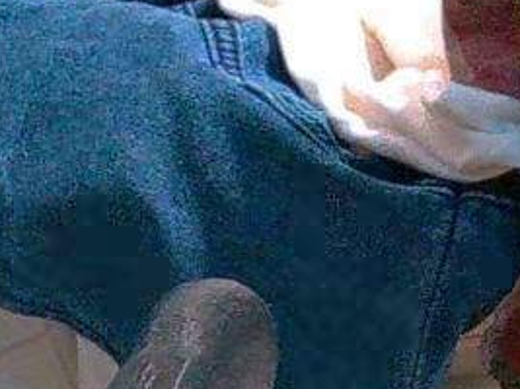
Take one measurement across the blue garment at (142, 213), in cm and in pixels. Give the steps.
Physical size ~ 11.7 cm
Opposite edges: (63, 322), (272, 36)
Size in the image = sqrt((272 - 63)**2 + (322 - 36)**2) = 354 px
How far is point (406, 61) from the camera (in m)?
0.258
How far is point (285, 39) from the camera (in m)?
0.256
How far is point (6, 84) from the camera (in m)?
0.244
